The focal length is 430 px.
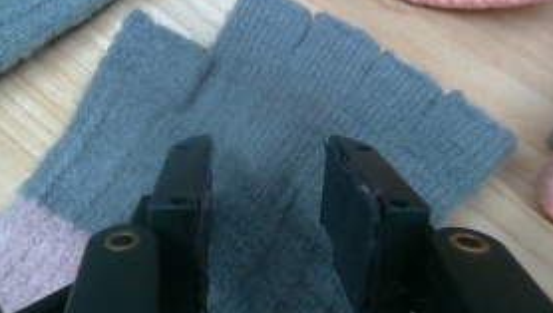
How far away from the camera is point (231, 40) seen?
11.9cm

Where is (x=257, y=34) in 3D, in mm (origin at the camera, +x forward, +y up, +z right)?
(120, 34, -6)

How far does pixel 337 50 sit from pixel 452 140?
0.127 ft

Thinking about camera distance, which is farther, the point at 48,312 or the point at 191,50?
the point at 191,50

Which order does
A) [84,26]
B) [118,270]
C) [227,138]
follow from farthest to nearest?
[84,26], [227,138], [118,270]

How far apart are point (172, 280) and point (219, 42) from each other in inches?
2.86

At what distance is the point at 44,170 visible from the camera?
0.109m

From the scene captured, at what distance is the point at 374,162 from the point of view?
0.284 feet

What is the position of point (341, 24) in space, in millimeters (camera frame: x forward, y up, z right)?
(129, 38, 18)

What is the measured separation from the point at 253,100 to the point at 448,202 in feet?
0.179

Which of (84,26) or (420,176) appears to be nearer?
(420,176)

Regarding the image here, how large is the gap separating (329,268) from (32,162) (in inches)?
3.68

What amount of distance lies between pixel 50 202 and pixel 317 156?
0.068 m

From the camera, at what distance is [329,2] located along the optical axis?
157mm

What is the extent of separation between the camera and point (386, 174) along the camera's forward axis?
8.2cm

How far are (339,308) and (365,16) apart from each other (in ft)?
0.340

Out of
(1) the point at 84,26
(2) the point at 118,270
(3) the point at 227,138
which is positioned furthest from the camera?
(1) the point at 84,26

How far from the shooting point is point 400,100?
0.125 m

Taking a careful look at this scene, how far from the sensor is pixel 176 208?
68 millimetres

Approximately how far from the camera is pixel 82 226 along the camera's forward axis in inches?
4.02

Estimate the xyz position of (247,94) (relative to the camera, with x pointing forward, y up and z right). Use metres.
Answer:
(0.112, 0.016, -0.008)

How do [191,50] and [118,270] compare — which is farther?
[191,50]

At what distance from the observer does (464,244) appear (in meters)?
0.072
